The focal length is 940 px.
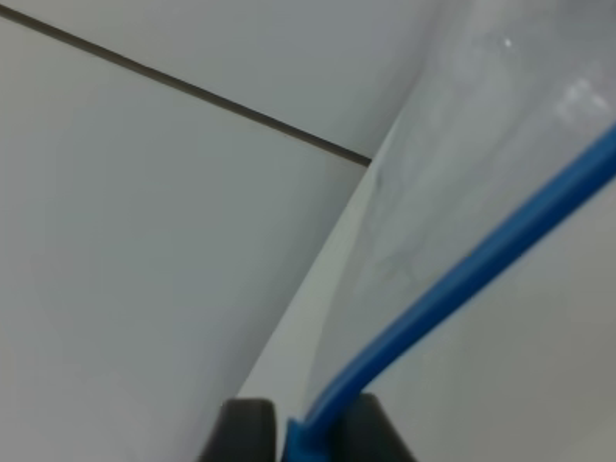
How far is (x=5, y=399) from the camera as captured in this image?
1.017 ft

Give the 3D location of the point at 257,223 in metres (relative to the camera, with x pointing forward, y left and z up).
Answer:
(0.323, 0.017, 0.003)

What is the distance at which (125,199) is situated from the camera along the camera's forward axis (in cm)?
30.9

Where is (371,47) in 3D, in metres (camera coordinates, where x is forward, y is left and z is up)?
(0.316, -0.021, 0.061)

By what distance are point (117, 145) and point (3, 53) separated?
0.146 ft

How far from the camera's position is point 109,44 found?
11.78 inches

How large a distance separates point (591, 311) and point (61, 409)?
0.623 feet

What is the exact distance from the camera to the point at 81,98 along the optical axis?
29.9cm

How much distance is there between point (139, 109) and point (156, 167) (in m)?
0.020

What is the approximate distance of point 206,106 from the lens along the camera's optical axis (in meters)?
0.309

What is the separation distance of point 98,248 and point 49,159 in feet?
0.109

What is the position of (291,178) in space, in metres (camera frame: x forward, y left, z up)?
(0.322, 0.006, 0.018)

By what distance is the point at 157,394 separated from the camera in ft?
1.068

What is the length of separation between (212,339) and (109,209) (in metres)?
0.058

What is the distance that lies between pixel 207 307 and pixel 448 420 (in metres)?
0.100

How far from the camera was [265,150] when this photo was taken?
0.316 m

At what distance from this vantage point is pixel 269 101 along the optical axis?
0.312 metres

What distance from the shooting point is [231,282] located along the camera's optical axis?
32.5 cm
